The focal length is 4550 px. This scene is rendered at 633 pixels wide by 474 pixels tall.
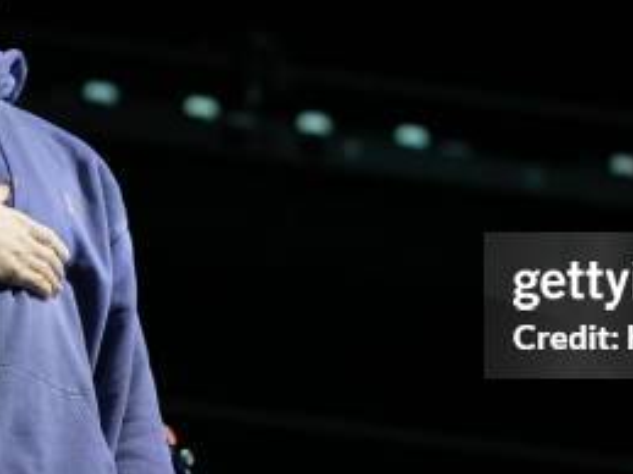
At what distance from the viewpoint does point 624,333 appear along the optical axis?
39.5ft

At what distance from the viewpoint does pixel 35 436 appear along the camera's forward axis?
4133 millimetres

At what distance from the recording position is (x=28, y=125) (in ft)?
15.6

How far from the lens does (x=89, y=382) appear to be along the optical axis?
14.3ft

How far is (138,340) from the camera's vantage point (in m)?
4.71

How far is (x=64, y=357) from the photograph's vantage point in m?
4.31

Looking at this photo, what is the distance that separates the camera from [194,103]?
1219 cm

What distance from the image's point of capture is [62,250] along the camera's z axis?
14.3 ft

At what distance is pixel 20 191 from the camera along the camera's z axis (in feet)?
14.7
